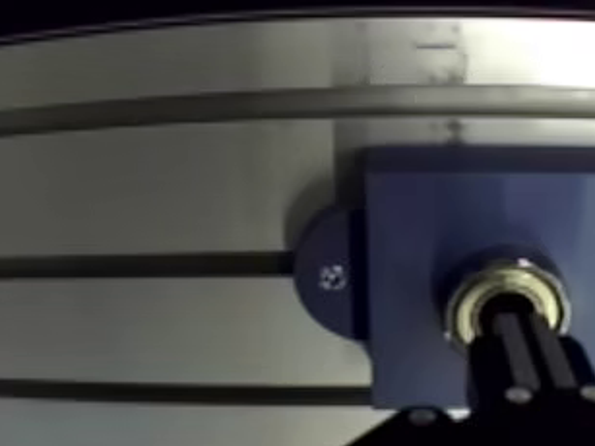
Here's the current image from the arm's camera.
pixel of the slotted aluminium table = (57, 191)
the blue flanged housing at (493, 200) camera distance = 18.9 centimeters
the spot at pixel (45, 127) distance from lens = 22.4 centimeters
